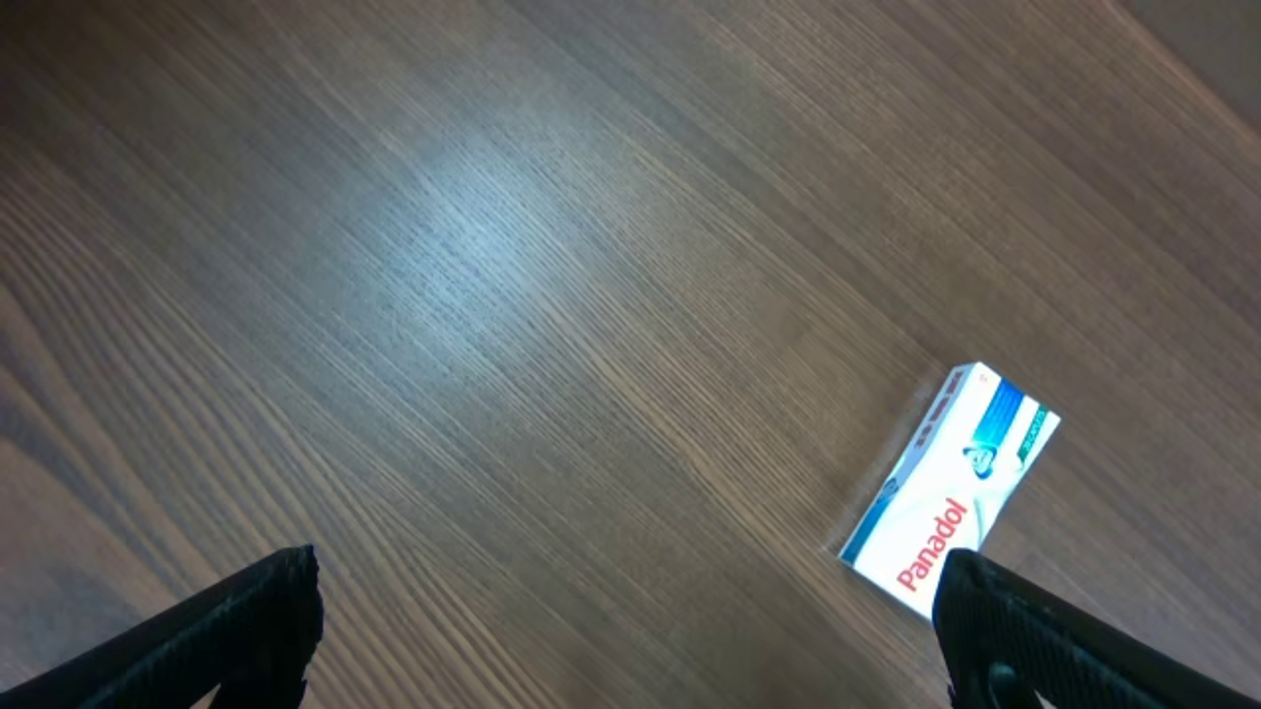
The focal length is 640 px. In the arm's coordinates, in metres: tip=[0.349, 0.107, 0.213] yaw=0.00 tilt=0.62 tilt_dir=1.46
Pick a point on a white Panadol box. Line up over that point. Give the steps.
White Panadol box: at (982, 432)
Where the gripper would land: (591, 493)
Gap right in the image ≈ 0.188 m
Gap up in the image ≈ 0.031 m
Image right, in the arm's axes = (cos(yaw), sin(yaw)) = (cos(0.00), sin(0.00)) = (1.000, 0.000)
Image up, in the arm's axes = (-sin(yaw), cos(yaw)) = (0.000, 1.000)
Move = gap right × image right + gap up × image up = 0.188 × (1.000, 0.000) + 0.031 × (0.000, 1.000) = (0.188, 0.031) m
Goal = tip + move = (0.349, 0.107) + (0.188, 0.031) = (0.537, 0.138) m
Length of the move = √(0.188² + 0.031²) = 0.191 m
Lined up before the move (within 0.02 m)? 0.191 ≥ 0.02, so no
